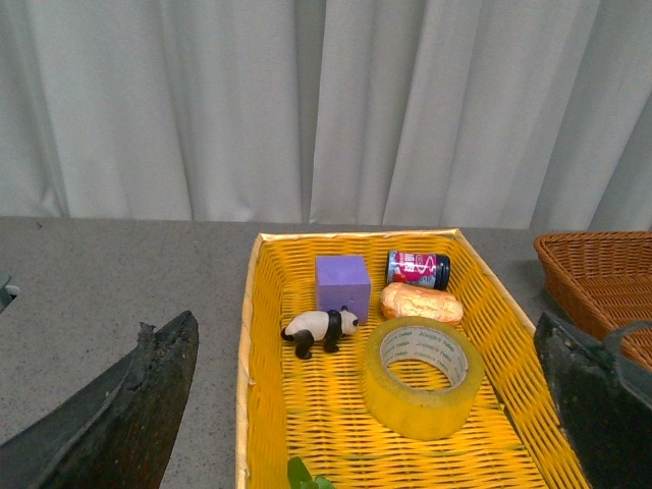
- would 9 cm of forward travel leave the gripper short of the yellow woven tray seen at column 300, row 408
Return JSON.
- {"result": true}
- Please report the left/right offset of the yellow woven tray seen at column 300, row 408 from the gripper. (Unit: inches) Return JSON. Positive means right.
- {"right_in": -1.3}
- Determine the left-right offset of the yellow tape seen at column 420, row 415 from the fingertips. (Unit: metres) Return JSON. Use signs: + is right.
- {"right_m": 0.071}
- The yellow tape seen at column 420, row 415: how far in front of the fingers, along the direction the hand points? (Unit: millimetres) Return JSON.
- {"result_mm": 150}
